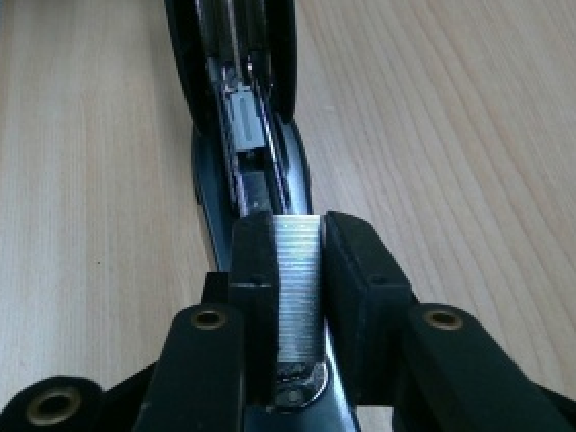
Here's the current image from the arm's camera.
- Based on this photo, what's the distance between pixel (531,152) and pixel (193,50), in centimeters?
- 16.8 cm.
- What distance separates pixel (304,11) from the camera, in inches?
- 10.5 in.
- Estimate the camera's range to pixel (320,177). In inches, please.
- 8.6 in.
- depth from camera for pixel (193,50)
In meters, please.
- 0.174 m.
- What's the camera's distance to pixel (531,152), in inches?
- 8.9 in.
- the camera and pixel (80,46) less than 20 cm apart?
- Nope.
